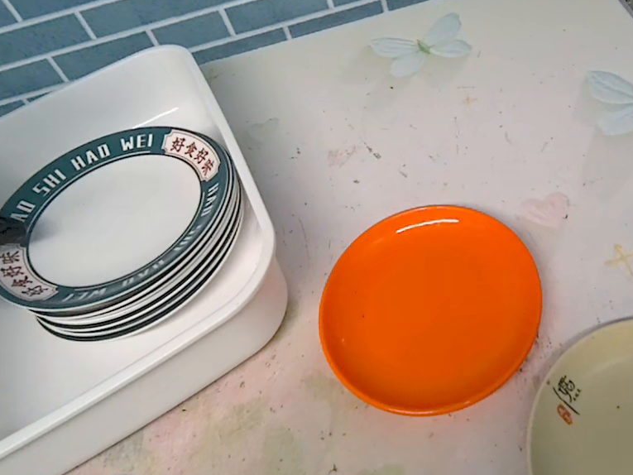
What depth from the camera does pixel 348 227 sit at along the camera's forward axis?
0.464m

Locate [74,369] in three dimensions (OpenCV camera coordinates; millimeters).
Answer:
(-175, 90, 470)

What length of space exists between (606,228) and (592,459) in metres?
0.154

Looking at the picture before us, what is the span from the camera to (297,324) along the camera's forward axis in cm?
42.5

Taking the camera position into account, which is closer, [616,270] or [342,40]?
[616,270]

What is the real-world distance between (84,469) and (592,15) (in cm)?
57.0

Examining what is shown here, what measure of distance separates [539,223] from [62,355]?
380 millimetres

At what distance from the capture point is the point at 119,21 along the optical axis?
0.688m

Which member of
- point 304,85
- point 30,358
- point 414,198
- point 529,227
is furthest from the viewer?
point 304,85

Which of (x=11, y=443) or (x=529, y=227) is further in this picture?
(x=529, y=227)

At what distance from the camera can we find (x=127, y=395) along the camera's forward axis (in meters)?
0.367

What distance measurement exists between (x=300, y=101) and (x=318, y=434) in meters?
0.331

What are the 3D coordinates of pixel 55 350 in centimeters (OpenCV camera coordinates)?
(-19.6, 7.9, 48.9)

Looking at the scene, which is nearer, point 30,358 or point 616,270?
point 616,270

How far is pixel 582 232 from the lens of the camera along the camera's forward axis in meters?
0.385

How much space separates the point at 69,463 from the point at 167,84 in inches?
13.77

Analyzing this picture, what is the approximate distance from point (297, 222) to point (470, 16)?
0.998 feet

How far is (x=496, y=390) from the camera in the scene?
12.90 inches

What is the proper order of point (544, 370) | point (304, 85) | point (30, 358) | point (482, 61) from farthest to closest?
point (304, 85)
point (482, 61)
point (30, 358)
point (544, 370)

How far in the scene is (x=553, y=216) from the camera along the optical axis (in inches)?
15.80

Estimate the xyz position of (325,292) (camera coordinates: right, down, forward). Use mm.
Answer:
(11, 36, 408)

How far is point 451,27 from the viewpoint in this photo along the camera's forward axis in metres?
0.584

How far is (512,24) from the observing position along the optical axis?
0.557 meters
